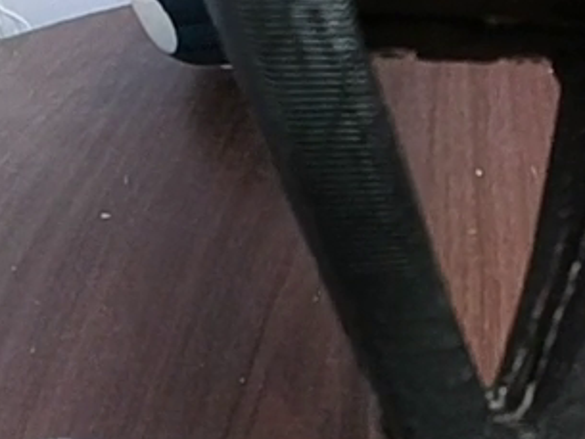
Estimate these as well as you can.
Query: How far does the camera sit from point (x=46, y=317), in cm?
Result: Estimated at 24.6 cm.
Query: Taking 10 cm as the threshold, is point (x=127, y=104) beyond it from the camera? Write 1 for yes and 0 for no.
Result: 1
Query: Which is farther from the spot the photo was taken from, point (x=29, y=380) or point (x=582, y=336)?
Result: Point (x=29, y=380) sits farther back.
Query: How far away from the viewer does point (x=108, y=399) sit, in cm?
Result: 20.7 cm.
Query: i need the depth for point (x=190, y=415)
Answer in cm.
Result: Point (x=190, y=415) sits about 19.2 cm away.
Query: What's the range from the camera to point (x=252, y=206), in cm?
Result: 25.6 cm, roughly.
